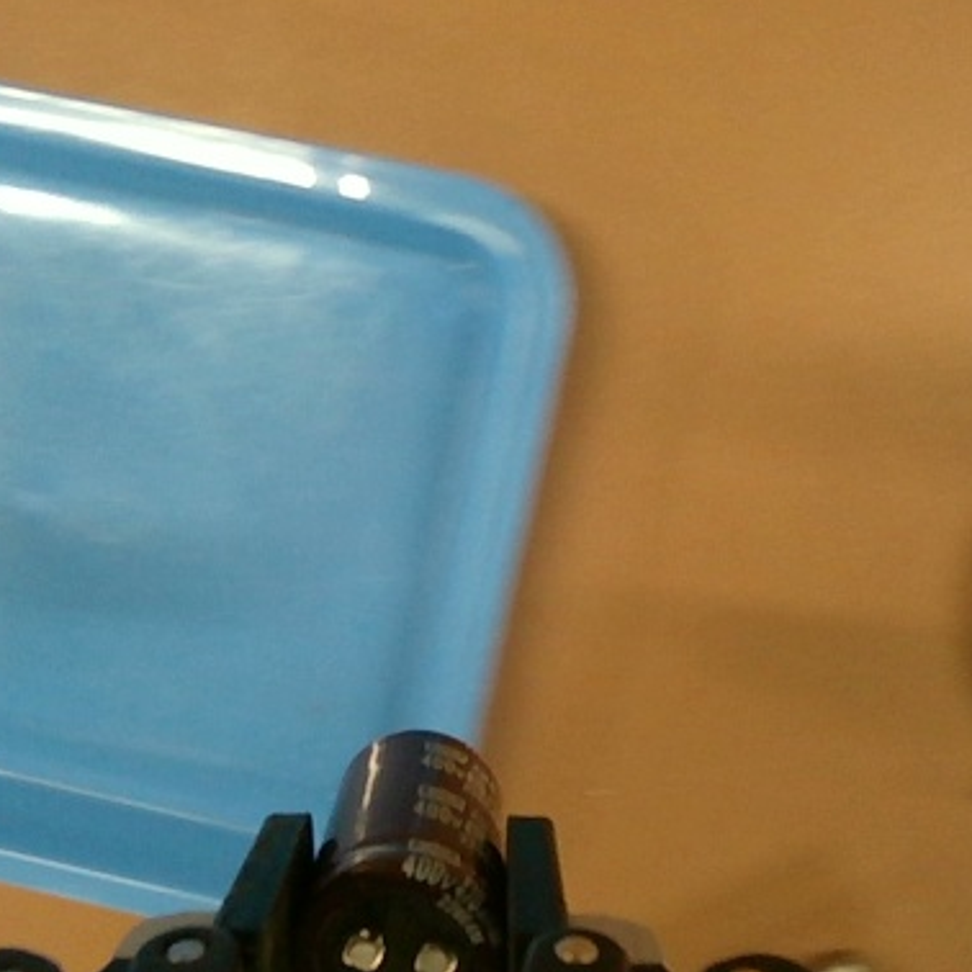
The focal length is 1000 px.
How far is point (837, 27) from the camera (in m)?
0.291
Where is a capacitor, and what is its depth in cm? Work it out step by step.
Position in the image: (402, 883)
Edge pixels: (315, 885), (505, 885)
Size in the image = 505 - 315 = 190 px
Physical size ≈ 2.7 cm
Depth = focal length × physical size / size in the image = 1000 × 2.7 / 190 = 14.2 cm
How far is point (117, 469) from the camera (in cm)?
33.9
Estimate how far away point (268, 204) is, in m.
0.304
